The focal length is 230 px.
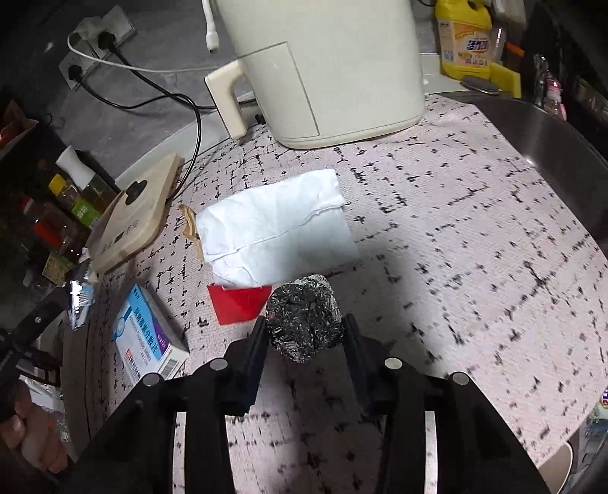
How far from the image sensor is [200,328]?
177 mm

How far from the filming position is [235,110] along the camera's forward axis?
263 mm

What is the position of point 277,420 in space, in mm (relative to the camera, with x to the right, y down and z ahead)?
(-17, 104, 126)

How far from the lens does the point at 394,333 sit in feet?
0.441

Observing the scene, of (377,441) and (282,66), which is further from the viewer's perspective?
(282,66)

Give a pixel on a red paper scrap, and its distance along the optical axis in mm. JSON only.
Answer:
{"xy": [239, 304], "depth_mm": 159}

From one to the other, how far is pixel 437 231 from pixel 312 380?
5.56 inches

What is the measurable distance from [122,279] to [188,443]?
31.8 cm

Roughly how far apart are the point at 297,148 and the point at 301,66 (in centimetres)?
10.8

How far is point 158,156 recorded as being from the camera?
1.251 feet

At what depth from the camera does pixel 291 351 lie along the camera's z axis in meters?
0.112

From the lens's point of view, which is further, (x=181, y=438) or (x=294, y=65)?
(x=294, y=65)

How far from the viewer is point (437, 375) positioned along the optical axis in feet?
0.366

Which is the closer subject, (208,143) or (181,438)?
(181,438)

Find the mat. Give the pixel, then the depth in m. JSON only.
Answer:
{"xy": [456, 212], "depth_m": 0.161}

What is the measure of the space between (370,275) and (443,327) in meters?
0.063

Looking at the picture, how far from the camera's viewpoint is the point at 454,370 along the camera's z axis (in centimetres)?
10.9

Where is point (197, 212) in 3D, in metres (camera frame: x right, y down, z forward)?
(-0.133, -0.060, 0.266)

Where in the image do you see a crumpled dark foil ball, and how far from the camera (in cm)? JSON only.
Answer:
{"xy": [304, 321], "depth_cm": 11.1}

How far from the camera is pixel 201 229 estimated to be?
0.546ft
